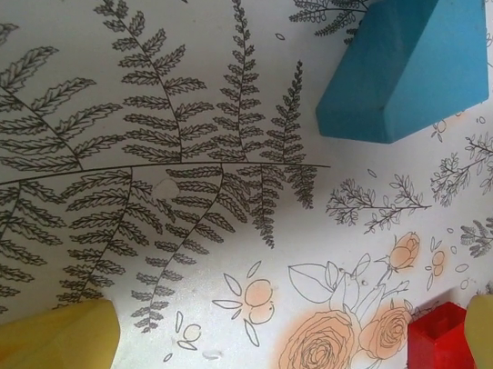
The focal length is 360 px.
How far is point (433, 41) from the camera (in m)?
0.10
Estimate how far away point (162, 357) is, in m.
0.11
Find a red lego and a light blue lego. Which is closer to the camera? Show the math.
Red lego: at (440, 363), depth ≈ 16.0 cm
Light blue lego: at (412, 69), depth ≈ 9.6 cm
Depths: 9.6 < 16.0
Closer to the camera: light blue lego
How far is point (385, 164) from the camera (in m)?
0.14
